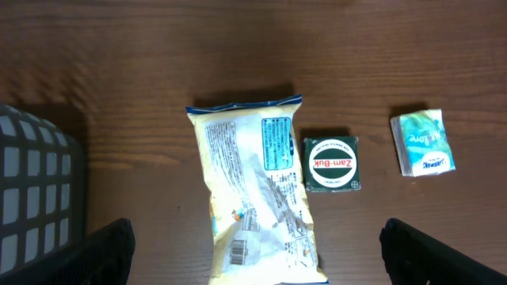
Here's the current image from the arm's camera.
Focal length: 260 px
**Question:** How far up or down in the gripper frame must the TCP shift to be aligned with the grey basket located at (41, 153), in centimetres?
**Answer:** 3.9 cm down

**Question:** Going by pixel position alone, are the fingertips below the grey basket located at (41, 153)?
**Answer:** yep

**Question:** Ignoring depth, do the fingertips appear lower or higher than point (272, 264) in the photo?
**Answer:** higher

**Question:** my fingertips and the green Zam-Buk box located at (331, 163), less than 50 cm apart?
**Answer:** yep

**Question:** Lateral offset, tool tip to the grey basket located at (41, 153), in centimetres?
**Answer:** 19.5 cm left

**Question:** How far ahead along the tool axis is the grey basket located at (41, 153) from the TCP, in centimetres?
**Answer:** approx. 13.4 cm

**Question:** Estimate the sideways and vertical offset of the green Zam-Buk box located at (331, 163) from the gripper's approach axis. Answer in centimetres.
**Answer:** 8.8 cm right; 8.0 cm down

